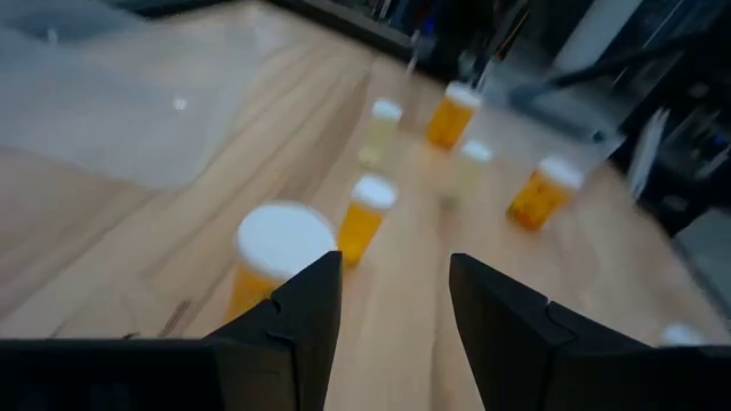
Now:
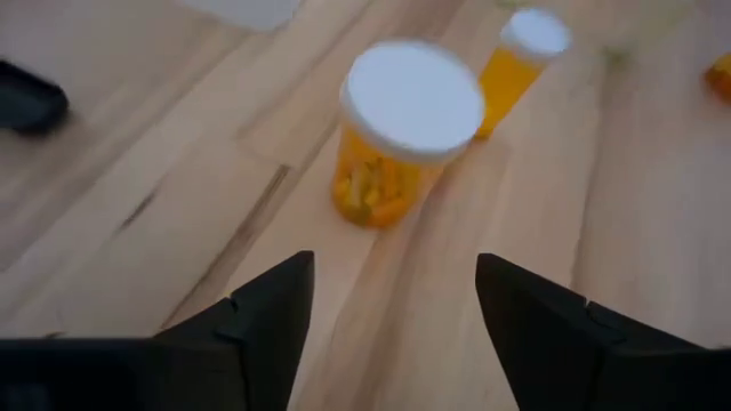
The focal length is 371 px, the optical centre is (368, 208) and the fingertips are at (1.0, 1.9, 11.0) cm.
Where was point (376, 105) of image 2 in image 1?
[262, 249]
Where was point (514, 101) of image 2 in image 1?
[369, 238]
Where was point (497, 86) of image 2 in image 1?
[356, 229]
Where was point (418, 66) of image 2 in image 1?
[291, 220]
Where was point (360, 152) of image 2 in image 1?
[252, 285]
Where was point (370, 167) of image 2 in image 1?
[261, 294]
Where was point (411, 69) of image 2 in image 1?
[287, 222]
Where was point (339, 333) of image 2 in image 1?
out of view
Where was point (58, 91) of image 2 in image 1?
out of view
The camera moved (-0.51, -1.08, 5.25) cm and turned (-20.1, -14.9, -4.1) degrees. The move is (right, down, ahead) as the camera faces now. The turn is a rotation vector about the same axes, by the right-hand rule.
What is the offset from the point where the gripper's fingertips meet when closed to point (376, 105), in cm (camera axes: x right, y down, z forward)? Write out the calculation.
Match in image 1: (262, 249)
Lens distortion: small
Corrected for the turn = (262, 249) rotated by (20.1, 14.9, 4.1) degrees = (363, 113)
Disparity in x = 363 - 376 = -13 px
Pixels from centre = 363 - 368 = -5 px
Depth = (focal length * move right - pixels from centre * move ahead) / disparity = (371 * (-0.51) - (-5) * 5.25) / (-13) = (-189.21 - (-26.25)) / (-13) = -162.96 / (-13) = 12.5 cm
Right of the camera = (x - centre x) * depth / focal length = (376 - 368) * 12.5 / 371 = 0.3 cm
Down from the camera = (y - centre y) * depth / focal length = (105 - 208) * 12.5 / 371 = -3.5 cm
Offset = (right, down, depth) - fingertips = (0.3, -3.5, 12.5) - (1.0, 1.9, 11.0) = (-0.7, -5.4, 1.5) cm
If I closed now, would that point be between the fingertips? no
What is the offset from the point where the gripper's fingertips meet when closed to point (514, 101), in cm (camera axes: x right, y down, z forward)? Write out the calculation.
Match in image 1: (369, 238)
Lens distortion: small
Corrected for the turn = (369, 238) rotated by (20.1, 14.9, 4.1) degrees = (473, 107)
Disparity in x = 473 - 514 = -41 px
Pixels from centre = 473 - 368 = 105 px
Depth = (focal length * move right - pixels from centre * move ahead) / disparity = (371 * (-0.51) - 105 * 5.25) / (-41) = (-189.21 - 551.25) / (-41) = -740.46 / (-41) = 18.1 cm
Right of the camera = (x - centre x) * depth / focal length = (514 - 368) * 18.1 / 371 = 7.1 cm
Down from the camera = (y - centre y) * depth / focal length = (101 - 208) * 18.1 / 371 = -5.2 cm
Offset = (right, down, depth) - fingertips = (7.1, -5.2, 18.1) - (1.0, 1.9, 11.0) = (6.1, -7.1, 7.1) cm
If I closed now, would that point be between the fingertips? no
